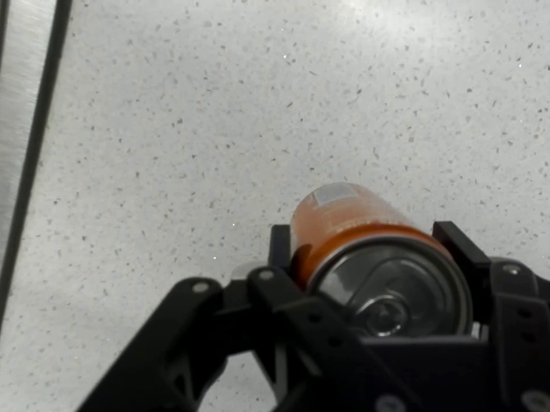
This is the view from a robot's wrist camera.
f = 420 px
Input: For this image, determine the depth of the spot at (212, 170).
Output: Around 25.0 cm
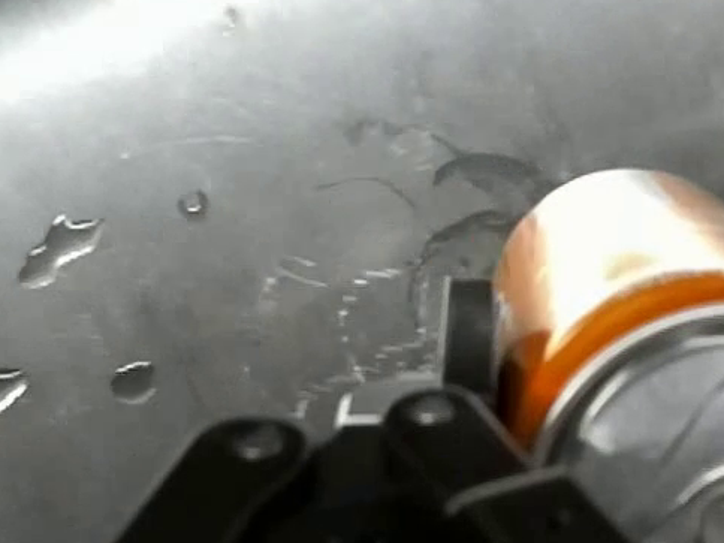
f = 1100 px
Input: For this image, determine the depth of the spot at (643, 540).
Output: Around 12.8 cm
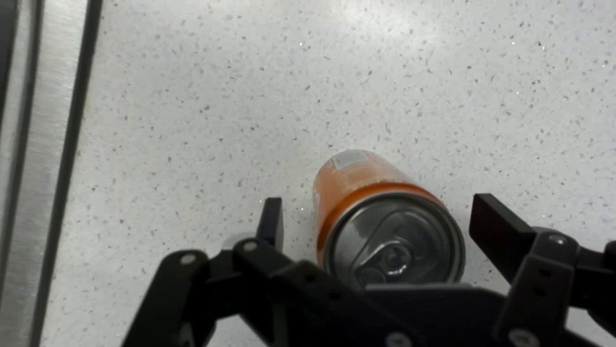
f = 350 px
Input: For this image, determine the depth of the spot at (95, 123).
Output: Around 22.3 cm
